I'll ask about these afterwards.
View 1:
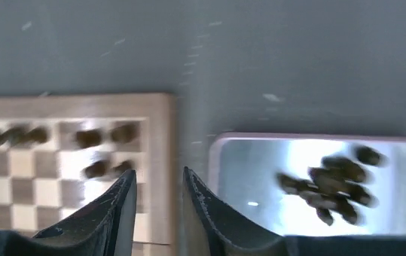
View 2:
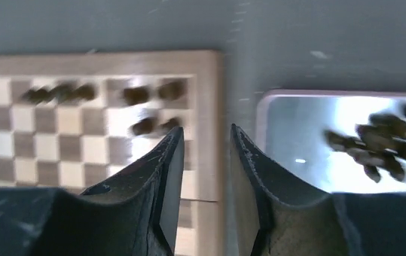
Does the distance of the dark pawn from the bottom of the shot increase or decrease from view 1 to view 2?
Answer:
Increase.
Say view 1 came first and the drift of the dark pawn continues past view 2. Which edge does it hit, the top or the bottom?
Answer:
The top.
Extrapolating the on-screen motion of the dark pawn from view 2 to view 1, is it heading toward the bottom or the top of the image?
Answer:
The bottom.
